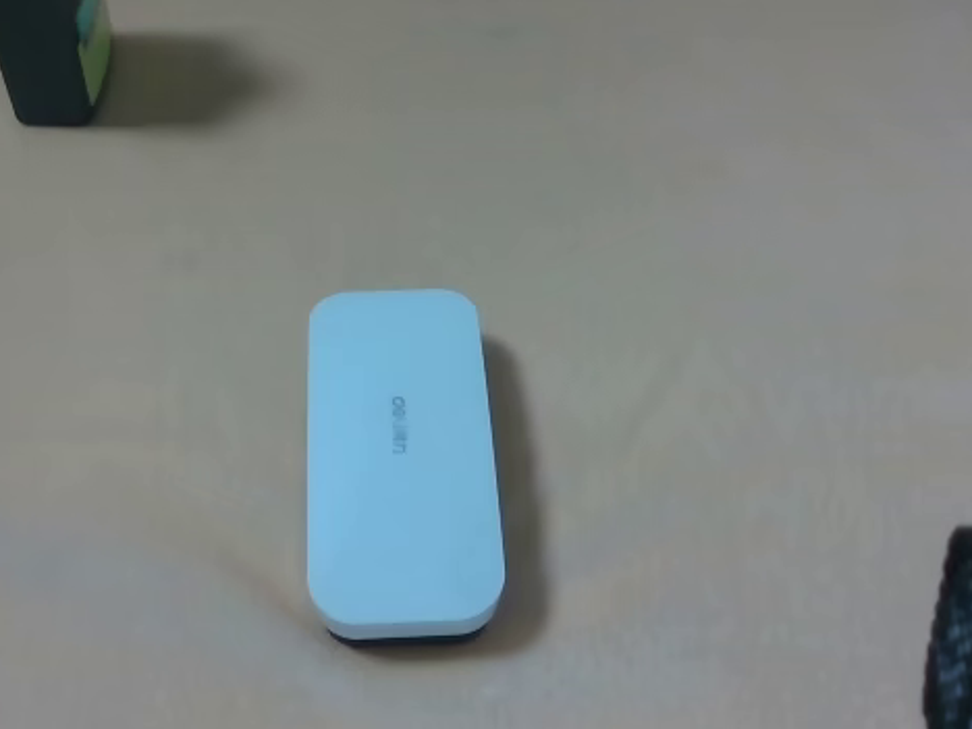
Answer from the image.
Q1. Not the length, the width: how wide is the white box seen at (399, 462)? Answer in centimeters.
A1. About 5.7cm across.

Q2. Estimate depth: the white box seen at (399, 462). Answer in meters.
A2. Around 0.385m.

